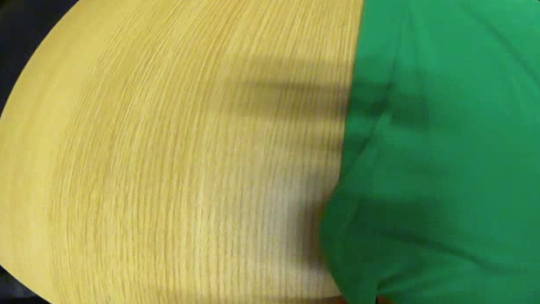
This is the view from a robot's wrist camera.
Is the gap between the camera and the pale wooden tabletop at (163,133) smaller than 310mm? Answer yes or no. yes
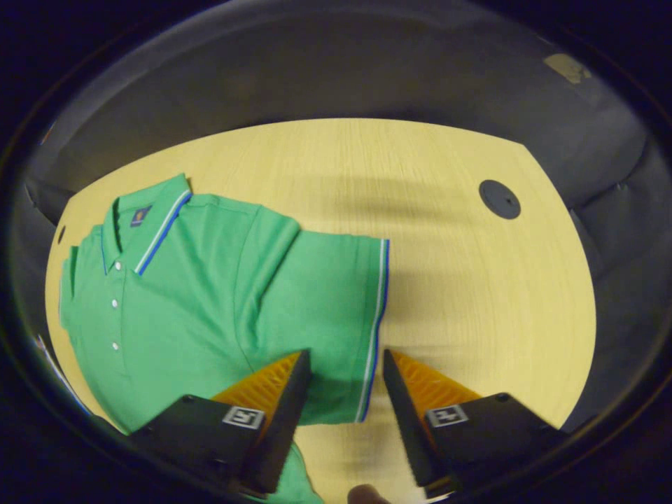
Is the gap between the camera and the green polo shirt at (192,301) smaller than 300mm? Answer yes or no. yes
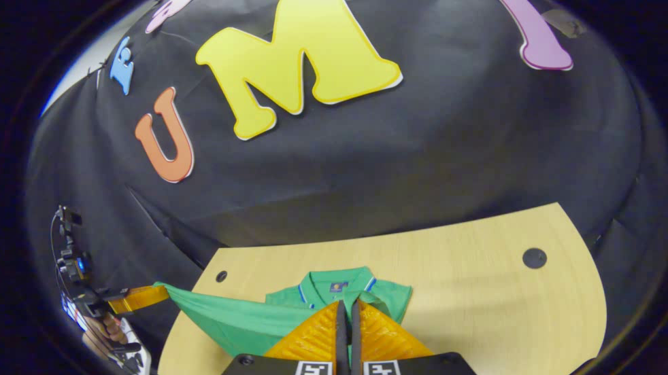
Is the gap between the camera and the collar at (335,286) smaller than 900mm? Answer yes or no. yes
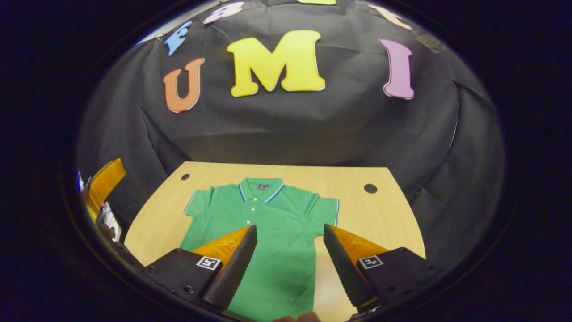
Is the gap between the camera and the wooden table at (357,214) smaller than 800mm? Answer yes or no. yes
